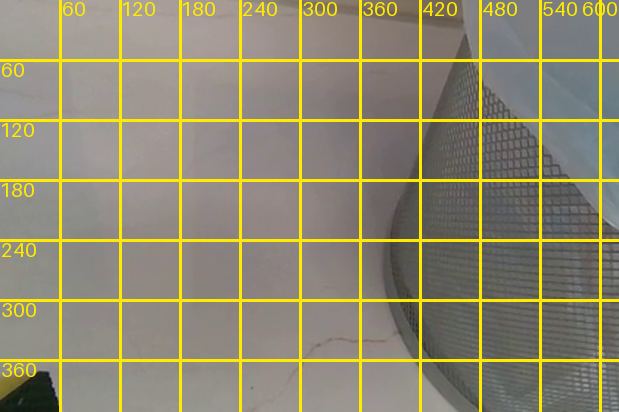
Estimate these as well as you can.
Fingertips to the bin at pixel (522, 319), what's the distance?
16.1cm
